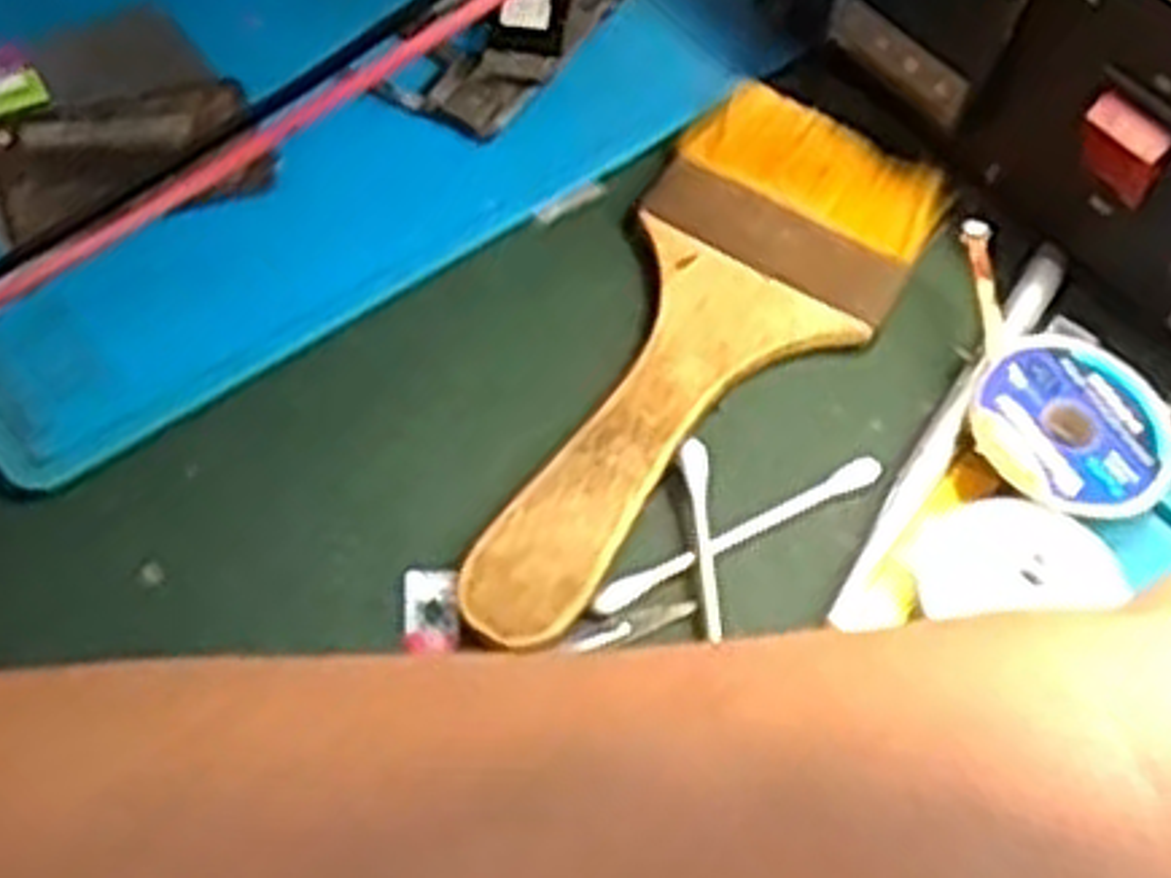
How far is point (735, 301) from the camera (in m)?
0.368
